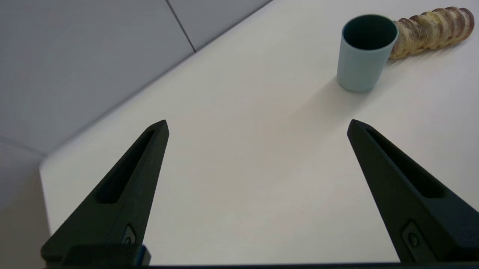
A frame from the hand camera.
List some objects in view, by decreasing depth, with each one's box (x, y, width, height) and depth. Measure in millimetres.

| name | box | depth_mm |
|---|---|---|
| light blue cup | [337, 15, 62, 77] | 384 |
| brown ridged cylindrical object | [389, 7, 86, 52] | 380 |

